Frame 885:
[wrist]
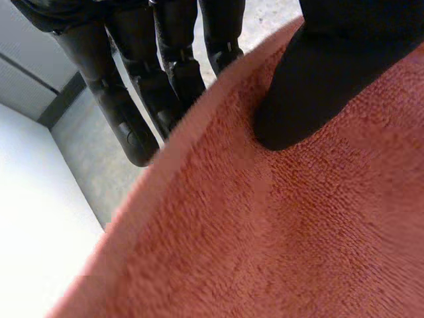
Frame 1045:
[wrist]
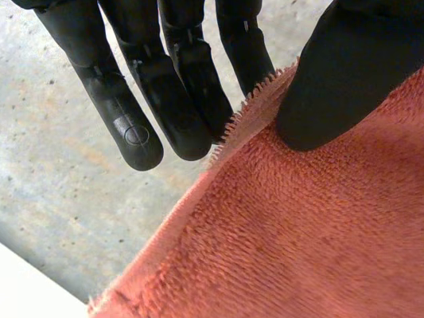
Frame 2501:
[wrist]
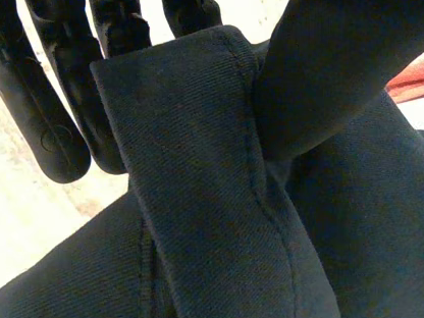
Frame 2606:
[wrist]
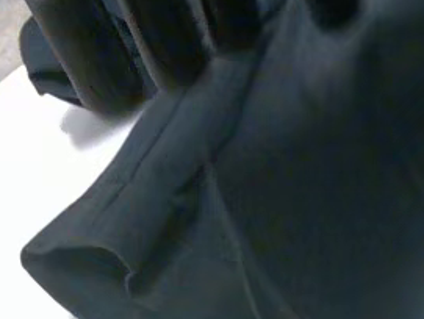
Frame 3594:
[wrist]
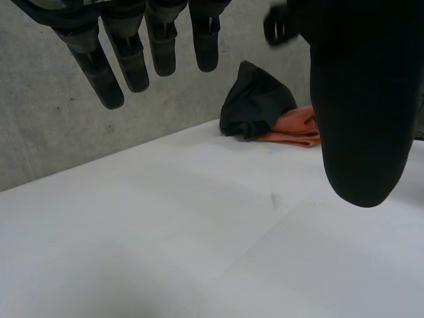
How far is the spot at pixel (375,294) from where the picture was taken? 24.5 cm.
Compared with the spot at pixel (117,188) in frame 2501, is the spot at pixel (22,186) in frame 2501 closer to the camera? Yes.
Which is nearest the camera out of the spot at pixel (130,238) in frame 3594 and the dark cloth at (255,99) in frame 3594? The spot at pixel (130,238) in frame 3594.
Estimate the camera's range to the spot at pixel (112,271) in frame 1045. 55.1 cm.
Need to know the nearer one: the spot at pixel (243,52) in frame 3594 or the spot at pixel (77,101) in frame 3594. The spot at pixel (77,101) in frame 3594.
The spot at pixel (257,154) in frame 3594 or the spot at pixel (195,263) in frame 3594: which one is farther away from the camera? The spot at pixel (257,154) in frame 3594.
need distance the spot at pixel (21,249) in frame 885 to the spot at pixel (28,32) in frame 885 107.9 cm.
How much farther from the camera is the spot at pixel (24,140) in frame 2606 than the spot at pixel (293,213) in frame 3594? 11.4 cm.
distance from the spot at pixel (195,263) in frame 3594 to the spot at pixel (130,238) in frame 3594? 11.3 cm.
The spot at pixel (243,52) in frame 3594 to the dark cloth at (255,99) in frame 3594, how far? 44.2 cm.
